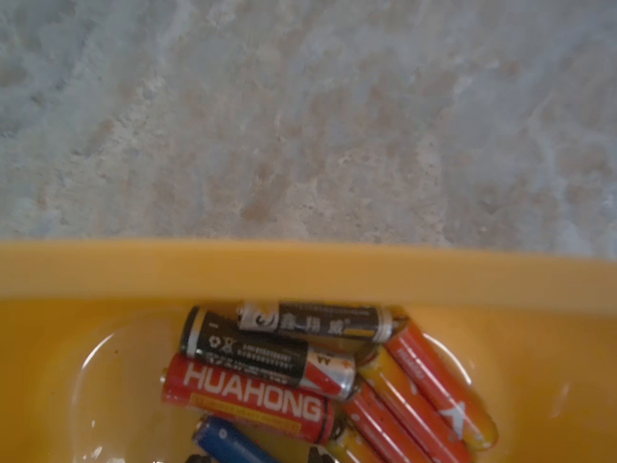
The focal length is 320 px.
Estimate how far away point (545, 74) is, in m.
0.087
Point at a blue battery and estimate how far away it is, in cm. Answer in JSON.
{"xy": [219, 438], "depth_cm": 8.8}
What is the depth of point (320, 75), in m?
0.087
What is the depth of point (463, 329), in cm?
9.3
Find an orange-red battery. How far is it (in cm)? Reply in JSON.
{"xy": [407, 346], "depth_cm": 8.8}
